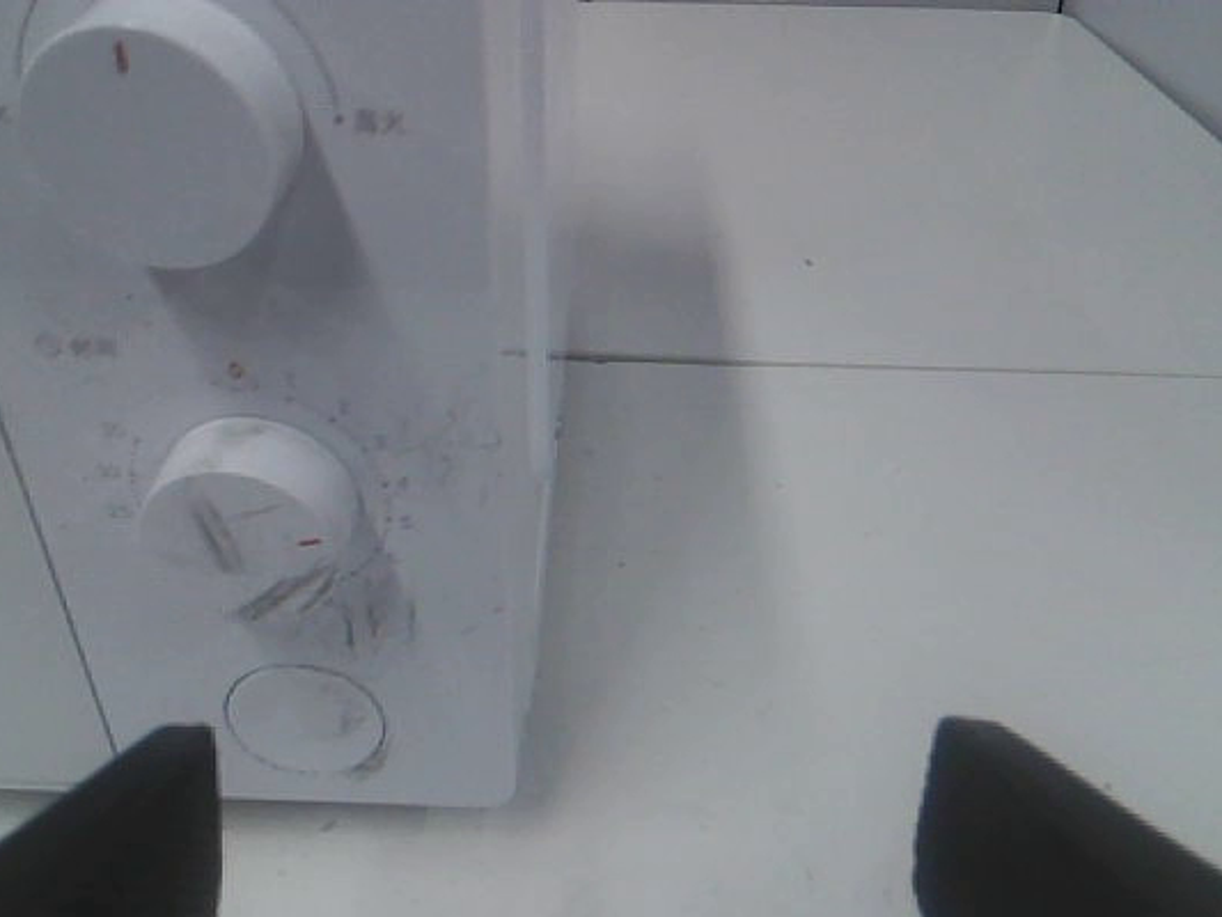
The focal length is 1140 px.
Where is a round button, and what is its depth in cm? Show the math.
Location: (308, 718)
Edge pixels: (225, 714), (383, 724)
Apparent span = sqrt((383 - 225)^2 + (724 - 714)^2) = 158 px
True span ≈ 3.5 cm
Depth = focal length * true span / apparent span = 1140 * 3.5 / 158 = 25.3 cm
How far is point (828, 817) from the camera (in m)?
0.30
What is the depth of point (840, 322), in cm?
51.6
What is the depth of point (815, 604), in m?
0.37
